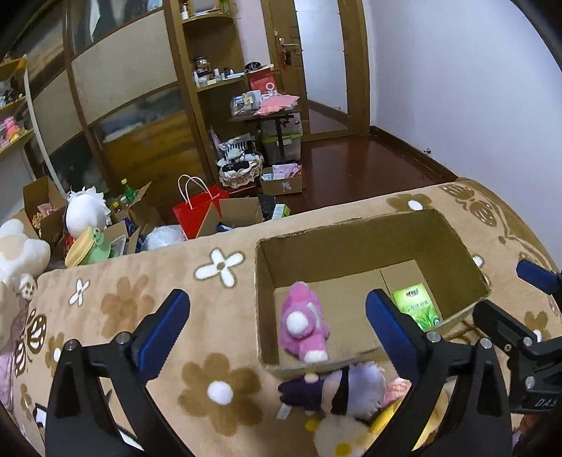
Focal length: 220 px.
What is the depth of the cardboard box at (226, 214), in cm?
80.9
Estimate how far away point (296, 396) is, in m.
0.176
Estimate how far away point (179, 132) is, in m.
1.097
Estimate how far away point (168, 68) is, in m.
0.779
